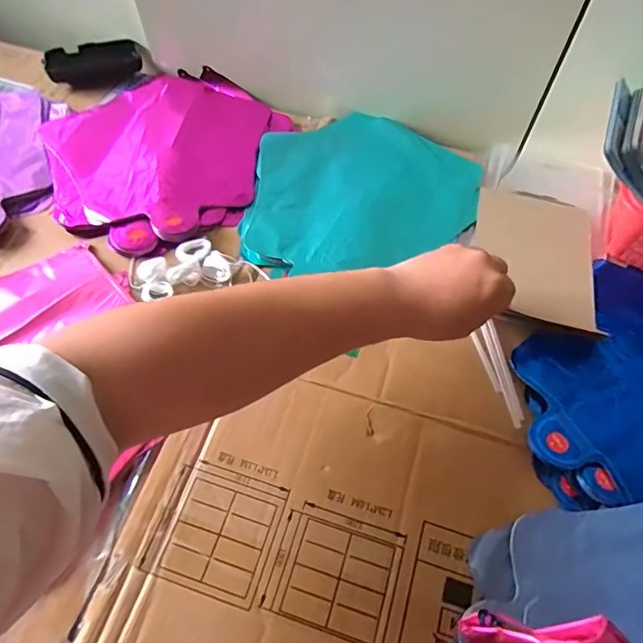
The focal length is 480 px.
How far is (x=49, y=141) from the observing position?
53.7 cm

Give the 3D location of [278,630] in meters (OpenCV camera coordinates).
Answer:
(-0.028, 0.203, 0.315)

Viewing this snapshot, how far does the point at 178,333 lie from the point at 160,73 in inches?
20.15

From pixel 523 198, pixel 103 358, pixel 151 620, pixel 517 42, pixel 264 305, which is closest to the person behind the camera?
pixel 103 358

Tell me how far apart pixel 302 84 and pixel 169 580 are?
539mm

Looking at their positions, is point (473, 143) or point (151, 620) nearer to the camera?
point (151, 620)

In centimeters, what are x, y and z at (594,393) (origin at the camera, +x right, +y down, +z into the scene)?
(22.1, 5.8, 38.2)

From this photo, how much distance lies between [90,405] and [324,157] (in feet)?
1.283

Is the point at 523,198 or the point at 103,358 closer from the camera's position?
the point at 103,358

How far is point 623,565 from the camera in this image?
0.326m

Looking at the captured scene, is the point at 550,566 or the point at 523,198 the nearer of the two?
the point at 550,566

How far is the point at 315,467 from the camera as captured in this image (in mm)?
363

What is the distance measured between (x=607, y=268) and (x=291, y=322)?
0.350 m

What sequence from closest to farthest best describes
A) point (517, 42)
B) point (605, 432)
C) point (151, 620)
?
point (151, 620) → point (605, 432) → point (517, 42)

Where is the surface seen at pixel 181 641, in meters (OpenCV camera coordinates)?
(-0.091, 0.208, 0.313)

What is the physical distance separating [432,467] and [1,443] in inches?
11.05

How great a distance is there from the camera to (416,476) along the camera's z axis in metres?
0.359

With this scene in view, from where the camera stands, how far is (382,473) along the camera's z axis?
361 millimetres

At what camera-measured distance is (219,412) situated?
0.289m

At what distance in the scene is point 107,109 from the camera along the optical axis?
0.568 metres

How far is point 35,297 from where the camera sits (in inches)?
16.86

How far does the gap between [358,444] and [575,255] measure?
0.289 m

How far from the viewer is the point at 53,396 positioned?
20.5cm
